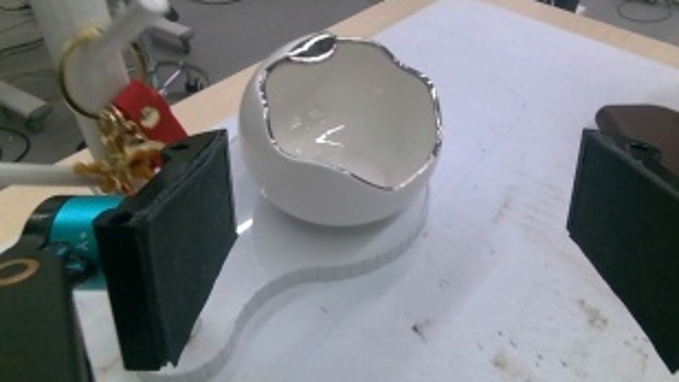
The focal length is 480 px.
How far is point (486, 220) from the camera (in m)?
0.359
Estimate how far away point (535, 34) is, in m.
0.614
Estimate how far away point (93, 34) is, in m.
0.145
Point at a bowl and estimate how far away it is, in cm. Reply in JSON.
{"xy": [346, 139], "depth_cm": 36.1}
